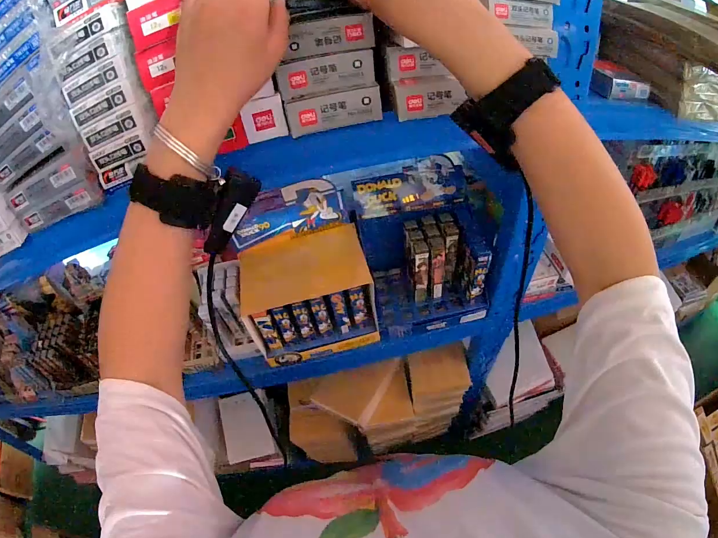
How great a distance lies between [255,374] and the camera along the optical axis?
658 millimetres

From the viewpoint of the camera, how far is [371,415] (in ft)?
2.91

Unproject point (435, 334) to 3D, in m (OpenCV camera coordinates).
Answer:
(0.146, 0.125, 0.665)

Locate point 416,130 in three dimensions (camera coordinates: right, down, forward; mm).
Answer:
(58, -144, 345)

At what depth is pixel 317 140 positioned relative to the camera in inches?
13.21

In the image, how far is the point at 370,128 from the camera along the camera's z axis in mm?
334

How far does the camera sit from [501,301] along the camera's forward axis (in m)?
0.68

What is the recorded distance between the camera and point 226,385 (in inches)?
26.32

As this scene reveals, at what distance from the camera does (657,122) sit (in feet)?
1.35

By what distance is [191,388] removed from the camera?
25.93 inches

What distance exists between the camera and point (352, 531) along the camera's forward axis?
0.726 feet
